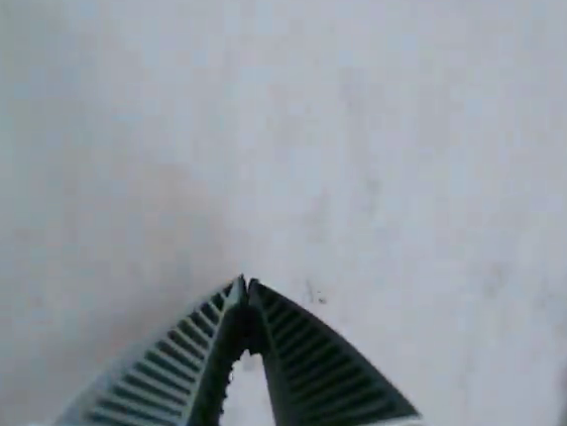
**How far off is the white table seen at column 352, row 120 from whoever took this picture? (Unit: m)**
0.160 m

**Checking: how far is the spot at column 444, row 33 from the white table seen at column 352, row 120? (Unit: m)**
0.049 m

**Would the spot at column 444, row 33 be farther from the viewpoint than the spot at column 27, row 329?**
yes

**What's the camera's distance to the spot at column 340, row 6? (Unit: m)**
0.168 m

**Checking: how far is the spot at column 185, row 92 from my camera right now? (Unit: m)**
0.157 m

